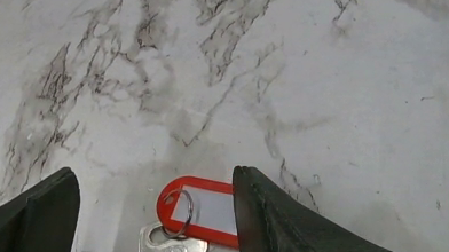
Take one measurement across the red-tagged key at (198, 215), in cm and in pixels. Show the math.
Physical size ≈ 2.2 cm
Edge pixels: (194, 237), (206, 179)
Size in the image = √((206 - 194)² + (237 - 179)²) = 59 px
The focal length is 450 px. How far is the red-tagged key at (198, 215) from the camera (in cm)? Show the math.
Depth = focal length × physical size / size in the image = 450 × 2.2 / 59 = 16.8 cm
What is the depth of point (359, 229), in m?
0.141
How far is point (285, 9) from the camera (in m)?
0.209
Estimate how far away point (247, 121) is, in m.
0.179
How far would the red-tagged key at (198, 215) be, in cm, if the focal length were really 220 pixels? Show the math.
Depth = focal length × physical size / size in the image = 220 × 2.2 / 59 = 8.2 cm
